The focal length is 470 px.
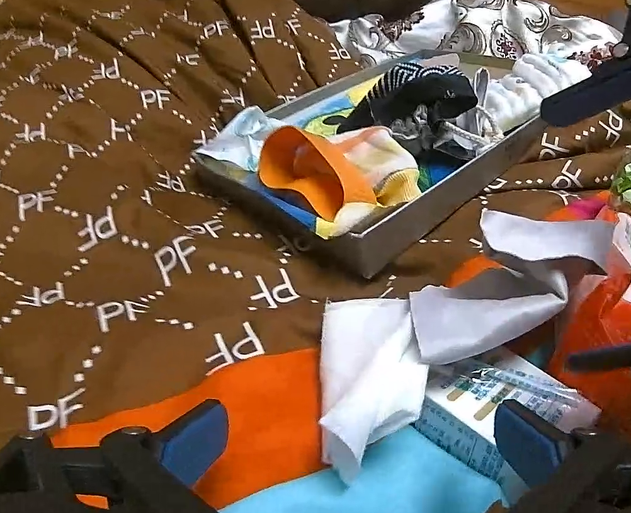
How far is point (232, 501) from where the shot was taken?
0.167m

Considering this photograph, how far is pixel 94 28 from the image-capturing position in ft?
1.650

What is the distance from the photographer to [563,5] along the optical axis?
559mm

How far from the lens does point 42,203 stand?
0.340m

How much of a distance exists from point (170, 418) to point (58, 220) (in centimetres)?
21.3

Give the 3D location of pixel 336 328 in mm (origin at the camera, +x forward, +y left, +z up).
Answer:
(224, -10, -34)

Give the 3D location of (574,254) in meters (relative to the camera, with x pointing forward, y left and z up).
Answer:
(0.180, -0.110, 0.002)

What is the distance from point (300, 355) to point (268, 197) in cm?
14.2

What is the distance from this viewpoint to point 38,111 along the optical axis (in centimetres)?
41.2

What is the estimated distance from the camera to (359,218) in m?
0.299

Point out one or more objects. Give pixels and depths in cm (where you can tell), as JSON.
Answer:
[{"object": "black striped sock", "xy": [412, 91], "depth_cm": 36.4}, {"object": "orange-yellow sock", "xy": [330, 172], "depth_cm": 34.6}, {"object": "white-grey cloth", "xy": [419, 331], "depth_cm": 19.0}, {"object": "brown patterned blanket", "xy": [73, 172], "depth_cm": 36.7}, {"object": "metal tray", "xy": [419, 230], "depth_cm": 32.5}, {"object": "small white box", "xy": [489, 413]}]

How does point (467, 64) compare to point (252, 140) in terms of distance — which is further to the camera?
point (467, 64)

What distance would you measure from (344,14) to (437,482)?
2.663 feet

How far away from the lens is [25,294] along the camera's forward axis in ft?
0.893

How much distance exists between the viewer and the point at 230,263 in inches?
12.56

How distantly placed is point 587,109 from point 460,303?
0.098 metres

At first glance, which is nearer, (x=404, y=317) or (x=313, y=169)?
(x=404, y=317)

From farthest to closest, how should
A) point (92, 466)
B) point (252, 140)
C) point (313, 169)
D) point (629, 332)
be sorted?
point (252, 140) → point (313, 169) → point (629, 332) → point (92, 466)
